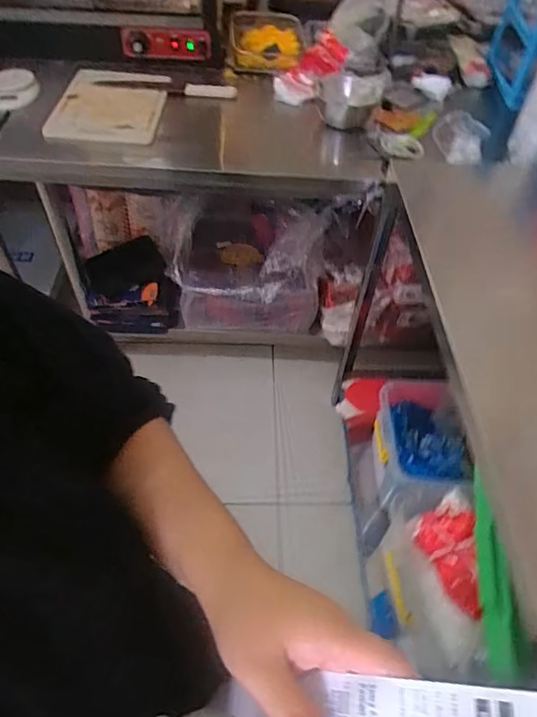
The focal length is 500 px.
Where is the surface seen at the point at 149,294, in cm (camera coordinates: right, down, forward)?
(-35.8, -19.3, 151.0)

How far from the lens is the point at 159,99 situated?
130.7 cm

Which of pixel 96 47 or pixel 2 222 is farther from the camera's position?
pixel 96 47

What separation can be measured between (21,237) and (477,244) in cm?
118.8

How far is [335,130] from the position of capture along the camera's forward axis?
1269mm

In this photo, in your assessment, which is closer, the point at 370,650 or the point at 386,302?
the point at 370,650

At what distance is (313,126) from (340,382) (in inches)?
28.33

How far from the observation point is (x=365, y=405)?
1.42m

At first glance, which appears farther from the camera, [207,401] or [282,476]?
[207,401]

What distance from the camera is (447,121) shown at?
1231 millimetres

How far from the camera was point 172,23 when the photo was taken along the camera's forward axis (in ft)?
4.37

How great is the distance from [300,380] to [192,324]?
15.79 inches

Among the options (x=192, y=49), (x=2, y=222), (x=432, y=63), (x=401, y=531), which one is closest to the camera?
(x=401, y=531)

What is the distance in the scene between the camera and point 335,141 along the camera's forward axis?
1.26 m

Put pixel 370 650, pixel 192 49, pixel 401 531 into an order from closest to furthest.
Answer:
pixel 370 650 → pixel 401 531 → pixel 192 49

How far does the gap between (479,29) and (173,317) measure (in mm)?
1326

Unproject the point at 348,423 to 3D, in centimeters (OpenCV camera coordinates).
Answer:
(23.4, 19.1, 146.5)

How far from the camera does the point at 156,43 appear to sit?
53.54 inches

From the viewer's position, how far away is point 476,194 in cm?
123.5

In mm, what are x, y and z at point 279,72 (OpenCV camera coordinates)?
(31, -806, 1415)

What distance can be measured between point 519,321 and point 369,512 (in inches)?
27.38

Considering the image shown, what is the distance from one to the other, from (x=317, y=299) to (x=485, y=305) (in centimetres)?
49.5

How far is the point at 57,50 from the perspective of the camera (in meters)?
1.46
